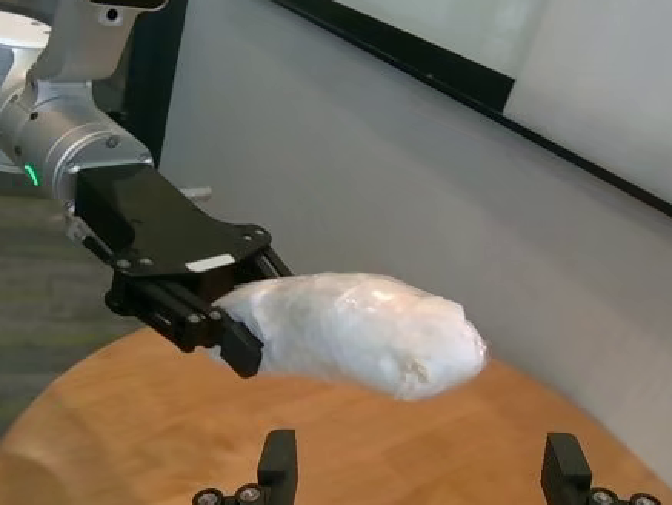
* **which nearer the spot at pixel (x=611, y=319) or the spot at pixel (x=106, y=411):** The spot at pixel (x=106, y=411)
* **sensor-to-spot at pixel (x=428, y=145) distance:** 96.7 centimetres
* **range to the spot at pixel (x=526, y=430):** 60.0 centimetres
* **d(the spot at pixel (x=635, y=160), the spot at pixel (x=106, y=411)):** 55.3 centimetres
